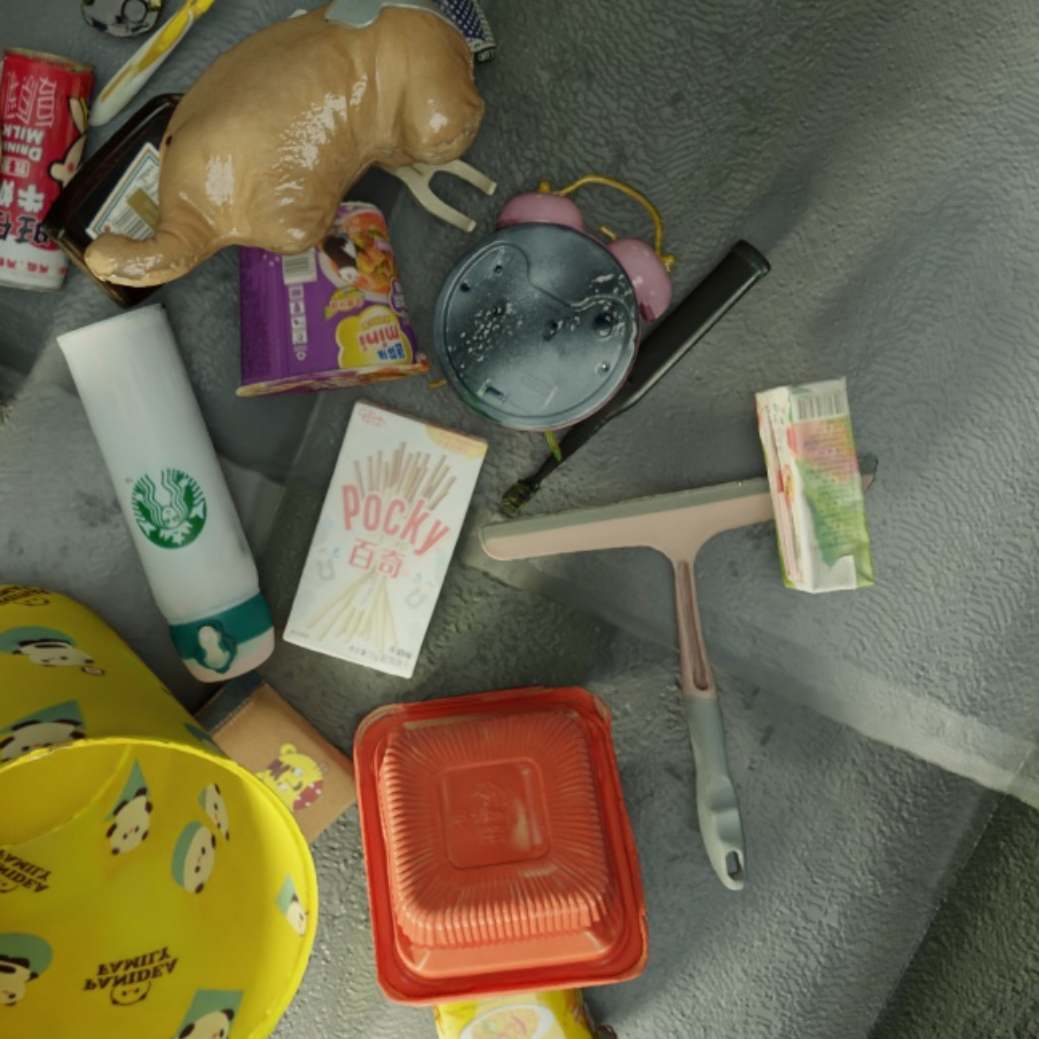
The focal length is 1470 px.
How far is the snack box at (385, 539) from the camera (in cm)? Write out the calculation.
Edge pixels: (422, 420), (346, 661)
True size parallel to the image plane ≈ 15.5 cm
Size in the image = √((422 - 346)² + (661 - 420)²) = 253 px
Distance from the camera = focal length · true size / size in the image = 1470 · 15.5 / 253 = 90.1 cm
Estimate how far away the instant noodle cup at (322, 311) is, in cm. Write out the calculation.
Edge pixels: (343, 202), (343, 387)
True size parallel to the image plane ≈ 10.6 cm
Size in the image = 387 - 202 = 185 px
Distance from the camera = focal length · true size / size in the image = 1470 · 10.6 / 185 = 84.2 cm
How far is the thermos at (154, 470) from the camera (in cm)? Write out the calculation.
Edge pixels: (108, 318), (242, 675)
True size parallel to the image plane ≈ 22.9 cm
Size in the image = √((242 - 108)² + (675 - 318)²) = 381 px
Distance from the camera = focal length · true size / size in the image = 1470 · 22.9 / 381 = 88.4 cm
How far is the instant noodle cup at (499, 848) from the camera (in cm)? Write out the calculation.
Edge pixels: (483, 693), (517, 992)
True size parallel to the image plane ≈ 17.9 cm
Size in the image = √((517 - 483)² + (992 - 693)²) = 301 px
Distance from the camera = focal length · true size / size in the image = 1470 · 17.9 / 301 = 87.4 cm
